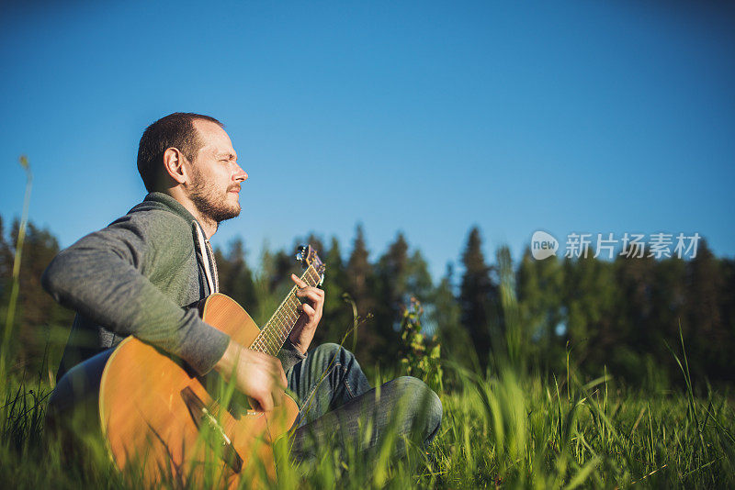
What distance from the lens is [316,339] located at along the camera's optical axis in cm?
2094

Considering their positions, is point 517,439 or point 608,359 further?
point 608,359

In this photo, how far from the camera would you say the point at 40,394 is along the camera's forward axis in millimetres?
2141

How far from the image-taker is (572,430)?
1776mm

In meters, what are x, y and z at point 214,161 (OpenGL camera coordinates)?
(-0.85, 0.47, -2.52)

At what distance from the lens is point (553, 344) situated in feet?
6.27

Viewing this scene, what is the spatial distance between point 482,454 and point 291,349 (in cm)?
126

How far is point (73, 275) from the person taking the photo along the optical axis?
5.08 ft

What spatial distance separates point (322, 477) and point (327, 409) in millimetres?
1324

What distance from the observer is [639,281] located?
3725 cm

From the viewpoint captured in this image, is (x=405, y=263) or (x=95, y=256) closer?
(x=95, y=256)

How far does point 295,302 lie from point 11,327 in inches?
56.6

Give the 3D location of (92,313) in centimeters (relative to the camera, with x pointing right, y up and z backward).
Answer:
(-96, -24, -157)

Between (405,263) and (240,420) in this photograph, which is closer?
(240,420)

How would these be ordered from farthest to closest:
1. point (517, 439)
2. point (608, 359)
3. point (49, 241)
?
point (608, 359), point (49, 241), point (517, 439)

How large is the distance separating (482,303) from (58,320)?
6.79 feet

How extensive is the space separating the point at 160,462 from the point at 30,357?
1.14 metres

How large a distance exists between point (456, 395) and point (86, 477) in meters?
3.47

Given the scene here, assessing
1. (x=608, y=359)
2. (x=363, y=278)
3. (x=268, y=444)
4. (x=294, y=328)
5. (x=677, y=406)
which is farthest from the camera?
(x=363, y=278)

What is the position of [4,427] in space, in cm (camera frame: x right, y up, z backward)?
(-150, -75, -187)

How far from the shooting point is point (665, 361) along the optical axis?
2817 centimetres

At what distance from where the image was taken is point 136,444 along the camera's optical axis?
4.68 feet

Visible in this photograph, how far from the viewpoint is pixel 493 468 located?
5.52ft
